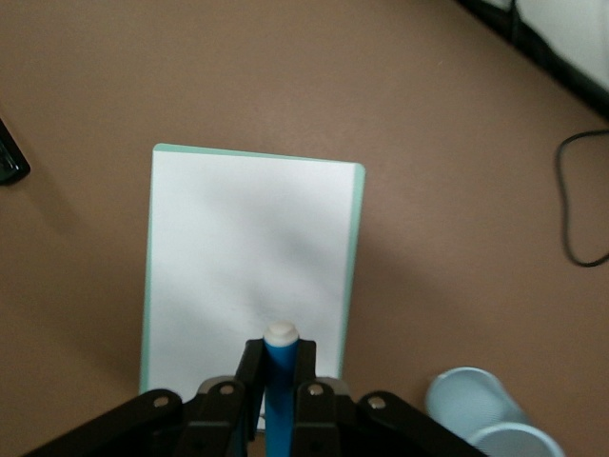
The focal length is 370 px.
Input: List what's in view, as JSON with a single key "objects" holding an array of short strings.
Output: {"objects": ["black gripper", "blue marker with white end", "white rectangular pad with green edge", "pale translucent cup-like object", "black cable", "black object at left edge", "black and white object at top right", "brown surface"]}
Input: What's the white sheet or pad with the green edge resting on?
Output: It's lying on the brown tabletop-like surface.
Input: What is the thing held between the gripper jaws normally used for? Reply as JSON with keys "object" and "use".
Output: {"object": "blue marker", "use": "writing or drawing"}
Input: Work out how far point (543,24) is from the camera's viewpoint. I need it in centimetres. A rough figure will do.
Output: Around 36 cm.
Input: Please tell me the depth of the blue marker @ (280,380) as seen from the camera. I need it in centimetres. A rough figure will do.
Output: Maybe 15 cm.
